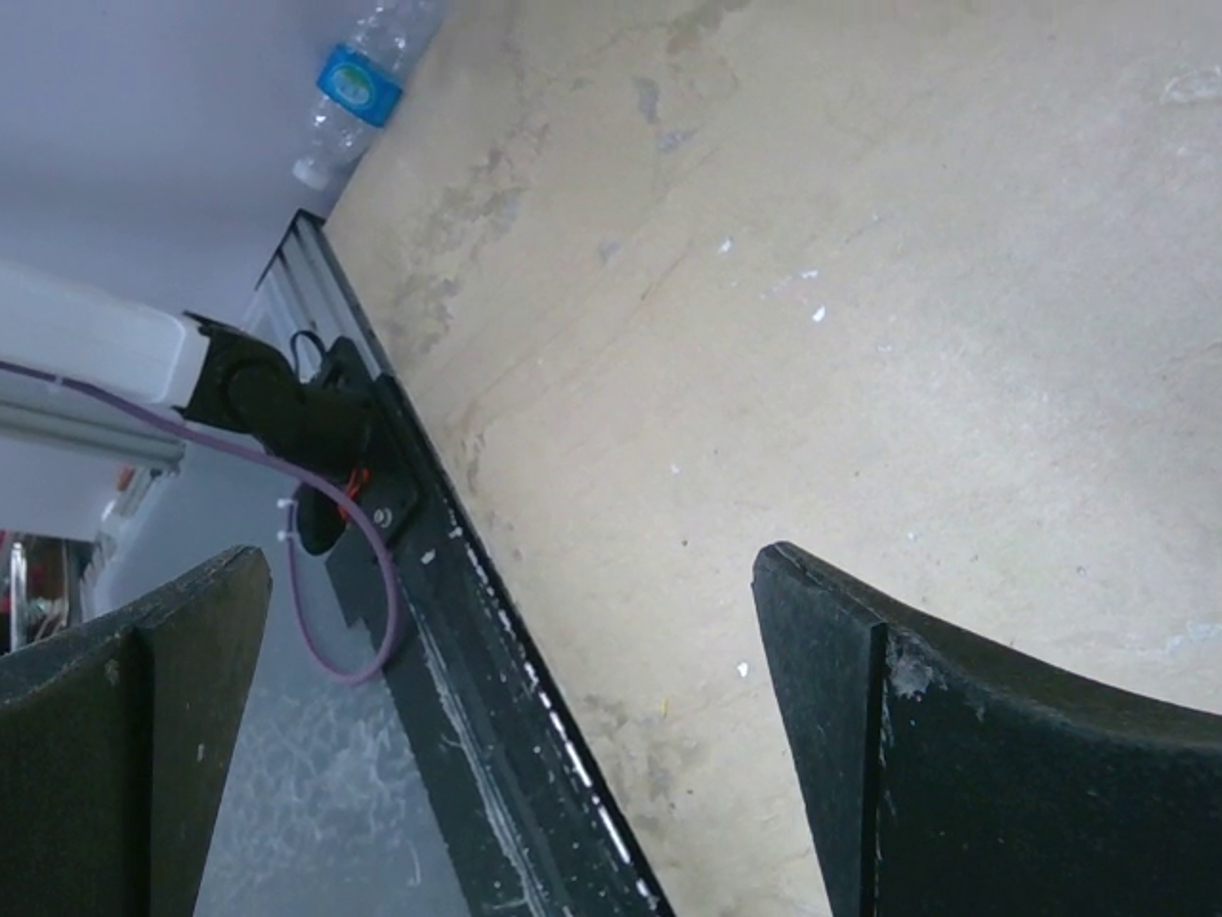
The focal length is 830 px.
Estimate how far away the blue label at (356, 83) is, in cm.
65.6
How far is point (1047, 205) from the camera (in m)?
0.315
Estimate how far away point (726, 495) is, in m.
0.394
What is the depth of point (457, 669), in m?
0.502
